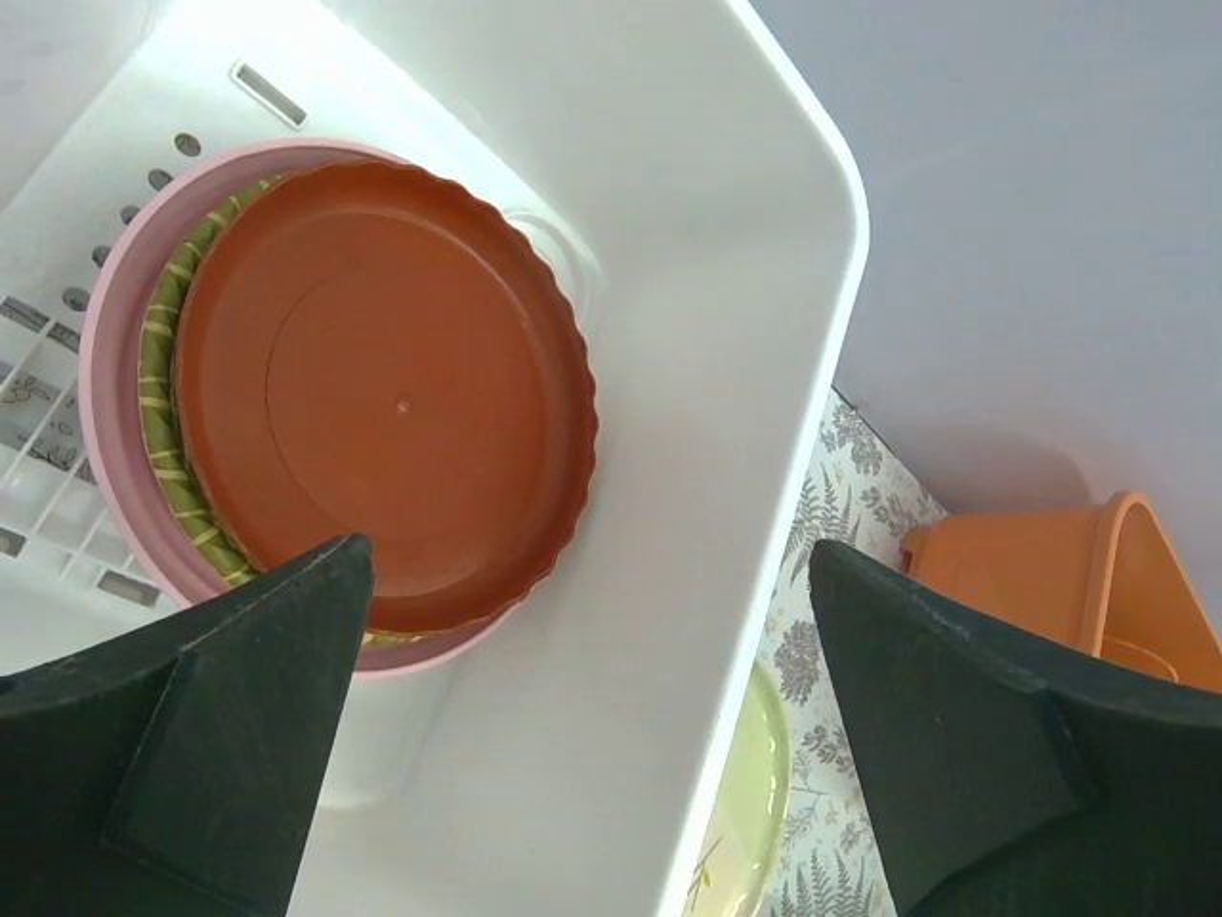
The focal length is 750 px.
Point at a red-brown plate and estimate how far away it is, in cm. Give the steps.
Position in the image: (380, 394)
Edge pixels: (196, 275), (579, 516)
Span in pixels = √((579 − 196)² + (516 − 275)²) = 453 px
Physical span ≈ 16.4 cm
Depth = focal length × physical span / span in pixels = 750 × 16.4 / 453 = 27.2 cm
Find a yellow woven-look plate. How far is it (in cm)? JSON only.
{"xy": [170, 316], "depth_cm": 22.6}
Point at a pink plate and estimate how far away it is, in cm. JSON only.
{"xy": [115, 363], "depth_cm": 21.6}
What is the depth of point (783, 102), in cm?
29.5
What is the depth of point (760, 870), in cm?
45.0
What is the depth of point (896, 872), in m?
0.108
